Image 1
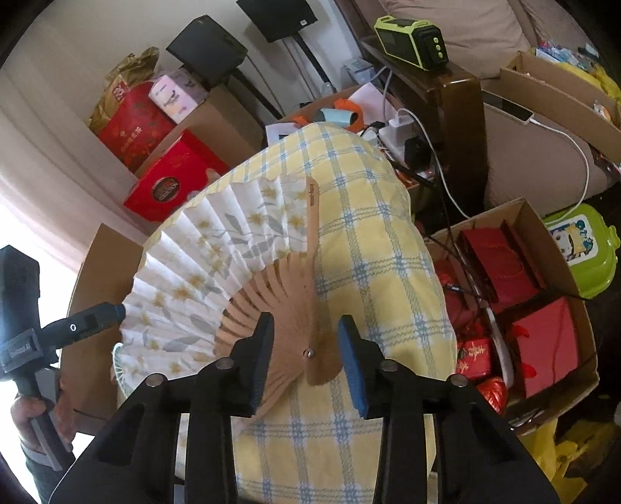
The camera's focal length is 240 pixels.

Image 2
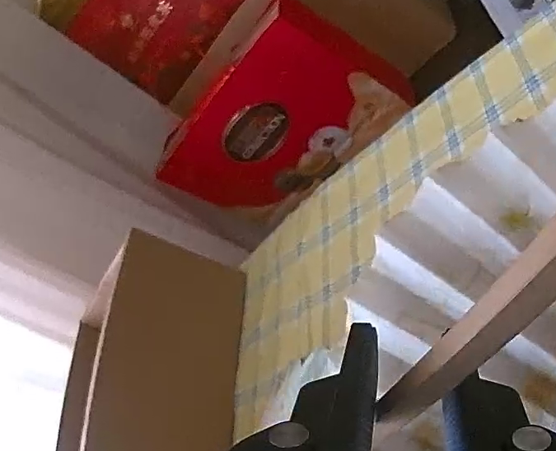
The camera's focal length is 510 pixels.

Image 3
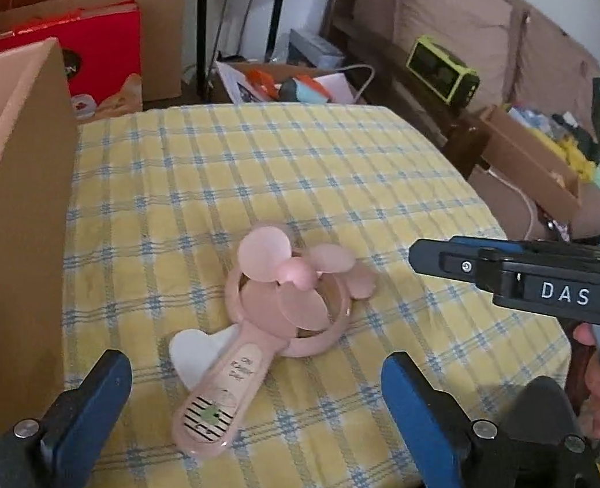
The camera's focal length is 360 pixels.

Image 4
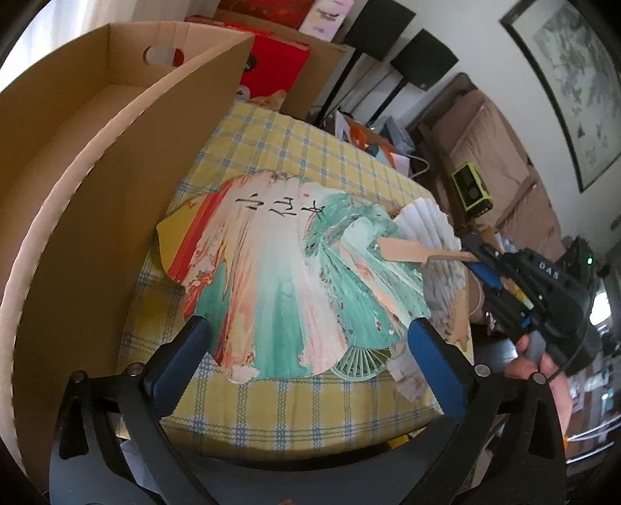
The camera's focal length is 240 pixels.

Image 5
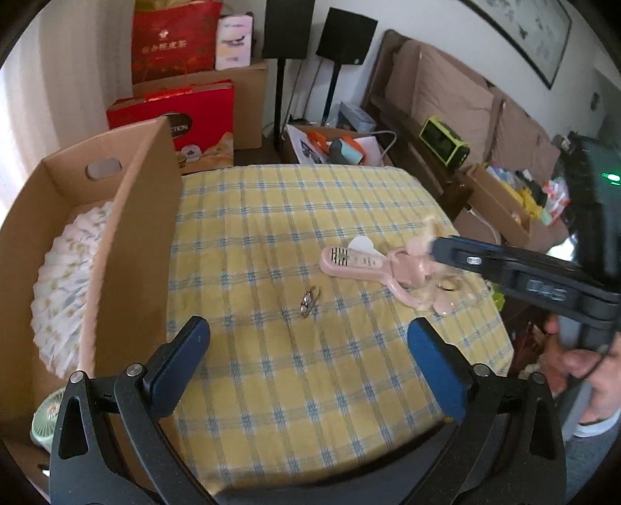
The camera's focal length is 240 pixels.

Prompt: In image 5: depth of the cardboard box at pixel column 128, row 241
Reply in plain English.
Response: Close to 13.9 cm.

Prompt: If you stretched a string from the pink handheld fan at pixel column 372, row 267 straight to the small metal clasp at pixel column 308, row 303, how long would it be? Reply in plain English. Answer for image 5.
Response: The distance is about 8.1 cm.

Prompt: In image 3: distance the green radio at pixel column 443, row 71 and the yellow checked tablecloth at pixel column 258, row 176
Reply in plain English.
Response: It's about 50.5 cm.

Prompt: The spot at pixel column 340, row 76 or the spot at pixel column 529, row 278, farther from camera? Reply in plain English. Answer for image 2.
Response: It's the spot at pixel column 340, row 76.

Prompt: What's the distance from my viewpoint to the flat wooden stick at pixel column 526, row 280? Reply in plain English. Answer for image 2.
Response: It's roughly 7.1 cm from the lens.

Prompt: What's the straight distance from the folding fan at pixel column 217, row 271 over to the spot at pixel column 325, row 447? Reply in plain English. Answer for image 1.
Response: Somewhere around 14.1 cm.

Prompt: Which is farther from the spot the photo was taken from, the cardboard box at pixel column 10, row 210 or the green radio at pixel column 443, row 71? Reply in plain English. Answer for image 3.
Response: The green radio is more distant.

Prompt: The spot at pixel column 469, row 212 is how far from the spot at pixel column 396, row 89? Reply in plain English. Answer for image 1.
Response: I get 34.7 cm.

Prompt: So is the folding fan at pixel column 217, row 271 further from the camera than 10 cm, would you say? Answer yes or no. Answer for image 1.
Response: yes

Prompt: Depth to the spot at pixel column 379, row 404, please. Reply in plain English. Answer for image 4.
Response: Around 17.8 cm.

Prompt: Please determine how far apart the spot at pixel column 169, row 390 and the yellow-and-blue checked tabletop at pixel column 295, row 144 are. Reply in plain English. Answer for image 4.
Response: I get 29.8 cm.

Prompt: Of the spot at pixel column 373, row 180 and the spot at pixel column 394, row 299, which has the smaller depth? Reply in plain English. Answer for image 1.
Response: The spot at pixel column 394, row 299 is closer.

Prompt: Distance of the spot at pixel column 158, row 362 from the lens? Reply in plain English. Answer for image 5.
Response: Roughly 6.8 cm from the viewpoint.

